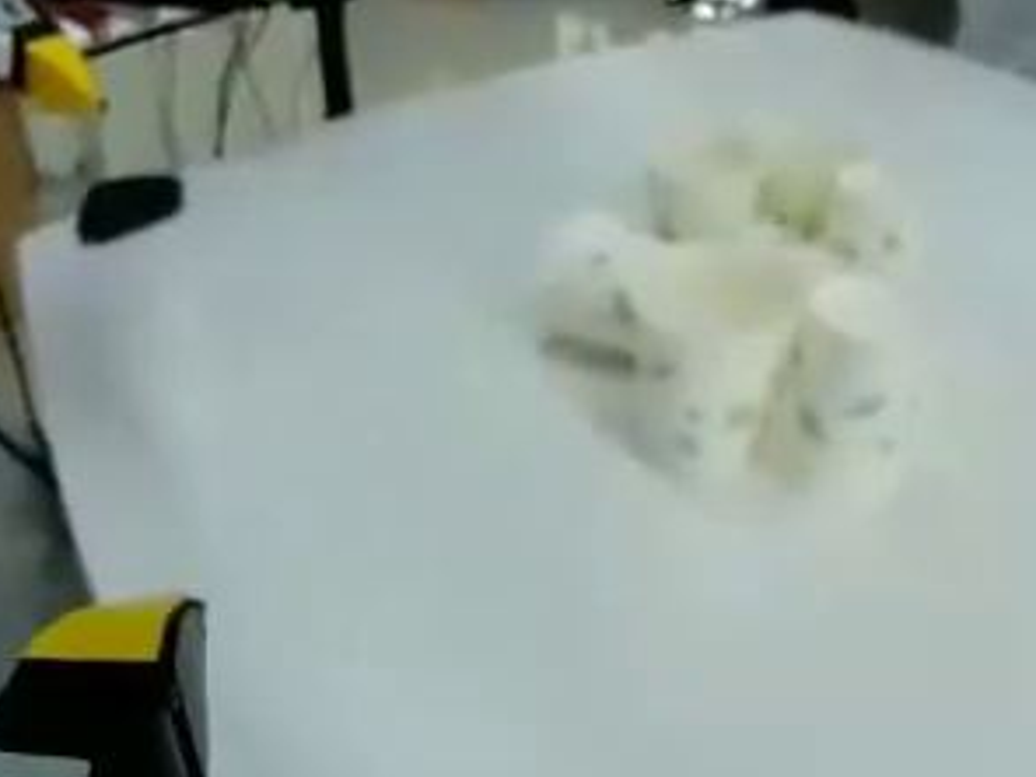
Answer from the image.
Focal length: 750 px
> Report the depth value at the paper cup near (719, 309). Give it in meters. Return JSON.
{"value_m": 0.299}
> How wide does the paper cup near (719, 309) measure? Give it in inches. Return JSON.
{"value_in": 2.3}
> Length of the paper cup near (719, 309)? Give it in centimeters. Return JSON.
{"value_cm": 10.2}
